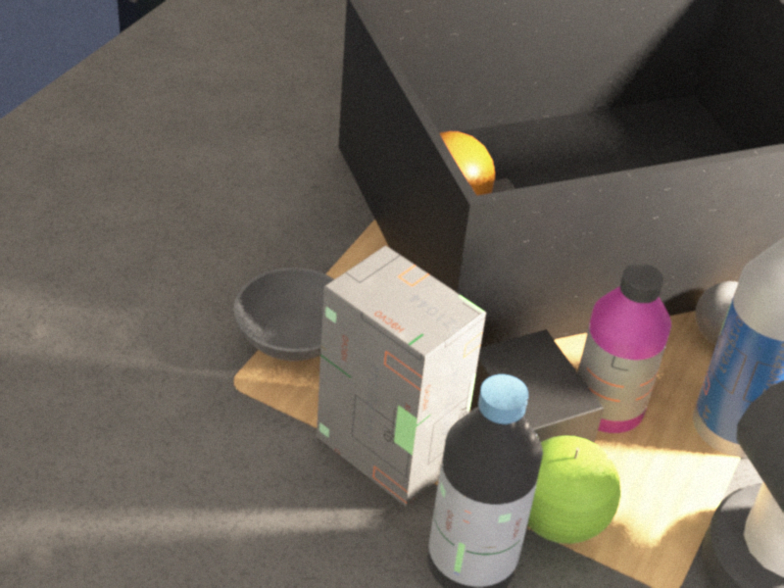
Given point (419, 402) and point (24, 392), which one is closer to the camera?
point (419, 402)

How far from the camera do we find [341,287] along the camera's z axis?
0.926 m

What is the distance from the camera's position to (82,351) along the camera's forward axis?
1.088 metres

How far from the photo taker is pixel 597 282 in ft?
3.614

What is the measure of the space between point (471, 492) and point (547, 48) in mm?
577

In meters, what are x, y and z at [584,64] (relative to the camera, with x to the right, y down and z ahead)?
(0.192, -0.229, 1.329)

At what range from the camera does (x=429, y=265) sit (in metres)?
1.105

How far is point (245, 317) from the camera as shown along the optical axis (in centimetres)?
110.0

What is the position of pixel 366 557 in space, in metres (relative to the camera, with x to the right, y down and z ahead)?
(-0.019, 0.190, 0.962)

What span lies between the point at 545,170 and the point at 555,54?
0.377 ft

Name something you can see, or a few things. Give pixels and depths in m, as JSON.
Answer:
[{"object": "bottle", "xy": [485, 490], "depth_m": 0.860}]

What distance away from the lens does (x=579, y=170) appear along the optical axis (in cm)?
130.3

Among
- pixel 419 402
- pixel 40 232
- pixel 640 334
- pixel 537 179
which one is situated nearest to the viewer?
pixel 419 402

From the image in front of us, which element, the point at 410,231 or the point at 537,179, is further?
the point at 537,179

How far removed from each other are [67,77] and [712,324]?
693mm

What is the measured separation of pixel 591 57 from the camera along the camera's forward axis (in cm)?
132.6

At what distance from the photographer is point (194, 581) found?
0.937m

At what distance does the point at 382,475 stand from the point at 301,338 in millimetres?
164
